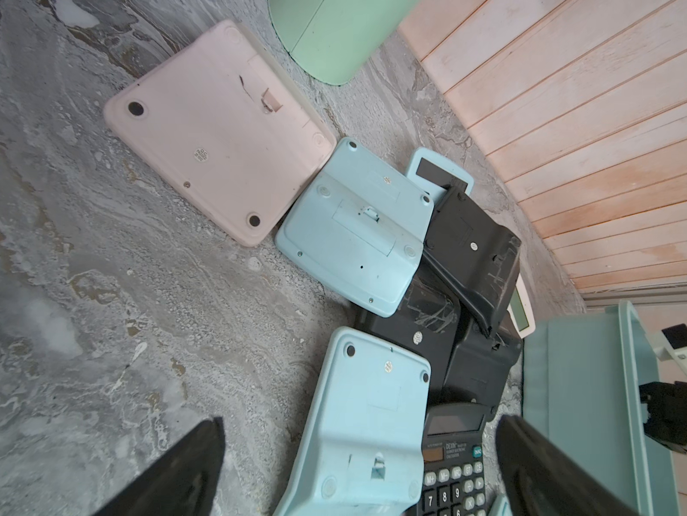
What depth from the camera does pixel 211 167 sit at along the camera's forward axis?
0.20 m

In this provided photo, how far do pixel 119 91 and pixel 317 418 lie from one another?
239 millimetres

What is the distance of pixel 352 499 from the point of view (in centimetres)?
19.5

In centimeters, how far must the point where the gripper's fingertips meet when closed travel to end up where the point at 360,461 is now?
13.9

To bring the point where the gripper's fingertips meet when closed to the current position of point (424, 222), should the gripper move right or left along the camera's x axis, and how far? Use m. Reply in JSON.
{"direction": "right", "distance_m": 0.075}

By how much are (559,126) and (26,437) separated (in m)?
0.67

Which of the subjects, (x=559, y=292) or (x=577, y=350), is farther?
(x=559, y=292)

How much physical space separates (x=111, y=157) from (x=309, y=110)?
0.14m

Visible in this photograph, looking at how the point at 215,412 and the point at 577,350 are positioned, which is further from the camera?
the point at 577,350

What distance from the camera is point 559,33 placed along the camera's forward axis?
0.38 m

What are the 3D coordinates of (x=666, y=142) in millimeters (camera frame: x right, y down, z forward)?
(511, -171, 430)

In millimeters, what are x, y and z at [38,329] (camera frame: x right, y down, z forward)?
(-156, 34, 156)

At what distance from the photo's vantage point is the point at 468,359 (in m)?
0.32

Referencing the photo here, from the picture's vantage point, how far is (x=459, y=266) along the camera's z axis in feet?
0.98

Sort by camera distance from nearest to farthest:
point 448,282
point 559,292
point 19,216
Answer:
point 19,216, point 448,282, point 559,292

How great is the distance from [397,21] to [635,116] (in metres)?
0.43

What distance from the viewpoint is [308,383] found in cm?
23.7

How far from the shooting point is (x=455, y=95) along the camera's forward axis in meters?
0.48

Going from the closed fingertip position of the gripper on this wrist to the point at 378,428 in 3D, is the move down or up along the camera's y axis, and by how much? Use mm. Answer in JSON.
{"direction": "down", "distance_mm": 73}

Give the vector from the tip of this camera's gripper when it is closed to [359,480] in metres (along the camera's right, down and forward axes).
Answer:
(0.006, 0.094, 0.106)

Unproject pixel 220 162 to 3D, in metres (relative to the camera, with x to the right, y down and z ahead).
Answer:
(-0.084, -0.062, 0.207)

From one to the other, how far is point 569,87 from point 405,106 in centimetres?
26.5

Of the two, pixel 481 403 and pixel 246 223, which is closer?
pixel 246 223

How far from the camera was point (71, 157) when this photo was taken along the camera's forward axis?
176mm

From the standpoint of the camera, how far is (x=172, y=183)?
0.20 meters

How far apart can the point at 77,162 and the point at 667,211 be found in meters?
0.84

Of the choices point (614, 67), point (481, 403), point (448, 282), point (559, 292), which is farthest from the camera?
point (559, 292)
